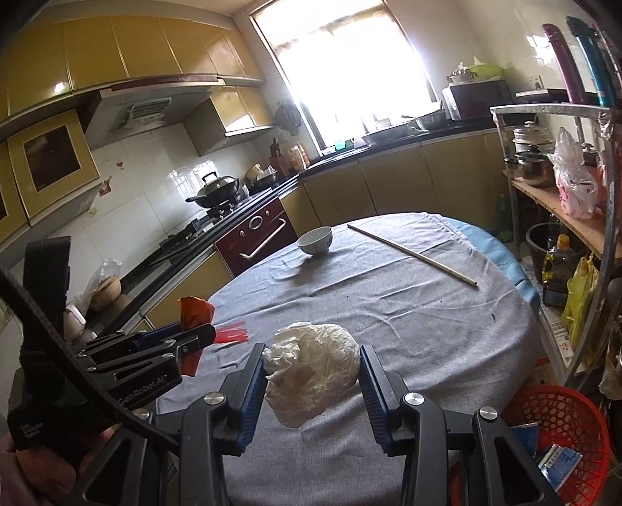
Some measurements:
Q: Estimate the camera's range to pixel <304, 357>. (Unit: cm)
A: I'd say 10.0 cm.
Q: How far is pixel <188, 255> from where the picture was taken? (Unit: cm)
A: The depth is 87.5 cm.
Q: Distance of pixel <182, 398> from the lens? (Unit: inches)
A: 16.5 in, roughly.
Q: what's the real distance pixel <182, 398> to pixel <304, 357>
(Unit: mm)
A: It's about 483 mm.
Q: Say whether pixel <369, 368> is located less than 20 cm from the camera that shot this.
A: yes
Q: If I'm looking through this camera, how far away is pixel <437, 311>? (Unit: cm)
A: Maybe 37.3 cm.
